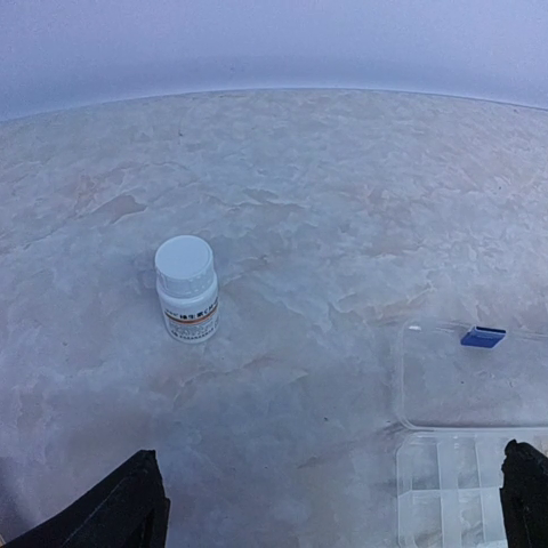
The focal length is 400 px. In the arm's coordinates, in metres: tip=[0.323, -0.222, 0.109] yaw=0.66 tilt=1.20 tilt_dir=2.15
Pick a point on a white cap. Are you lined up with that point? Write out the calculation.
White cap: at (183, 259)
Going straight down, the gripper lands at: (291, 520)
Gap right in the image ~ -0.062 m
Gap up in the image ~ 0.106 m
Image right, in the arm's axes = (cos(yaw), sin(yaw)) = (cos(0.66), sin(0.66)) = (0.790, 0.613)
Image up, in the arm's axes = (-sin(yaw), cos(yaw)) = (-0.613, 0.790)
Move = gap right * image right + gap up * image up = -0.062 * (0.790, 0.613) + 0.106 * (-0.613, 0.790) = (-0.114, 0.046) m
New position = tip + move = (0.323, -0.222) + (-0.114, 0.046) = (0.209, -0.176) m
Distance to move = sqrt((-0.114)**2 + 0.046**2) = 0.123 m
Lined up (within 0.02 m)? 0.123 >= 0.02, so no
